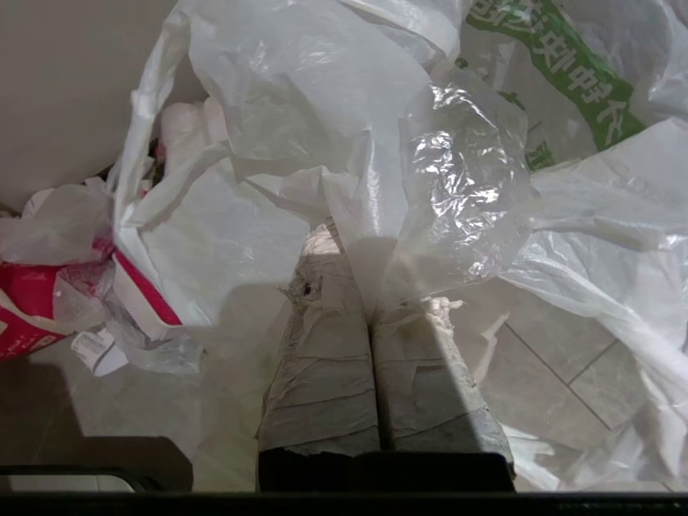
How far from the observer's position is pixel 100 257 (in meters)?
0.729

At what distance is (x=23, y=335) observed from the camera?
2.233 feet

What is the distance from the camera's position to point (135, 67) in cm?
74.8

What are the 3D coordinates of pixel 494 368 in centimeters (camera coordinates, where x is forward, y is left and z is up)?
(72.0, -23.0, -17.0)

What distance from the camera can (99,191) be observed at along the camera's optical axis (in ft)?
2.527

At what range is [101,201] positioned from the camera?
0.751 meters

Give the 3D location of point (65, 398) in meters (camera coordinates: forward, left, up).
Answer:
(0.717, 0.451, -0.227)

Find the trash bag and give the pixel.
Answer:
[428,183]

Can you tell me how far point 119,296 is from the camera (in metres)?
0.710

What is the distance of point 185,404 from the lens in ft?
2.332

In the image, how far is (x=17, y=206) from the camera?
781 millimetres

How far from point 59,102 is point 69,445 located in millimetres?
540

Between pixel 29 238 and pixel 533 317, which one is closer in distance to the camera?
pixel 29 238

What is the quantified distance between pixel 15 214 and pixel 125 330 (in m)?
0.321

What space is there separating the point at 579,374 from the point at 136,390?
0.697 meters

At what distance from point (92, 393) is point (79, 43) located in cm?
54.3
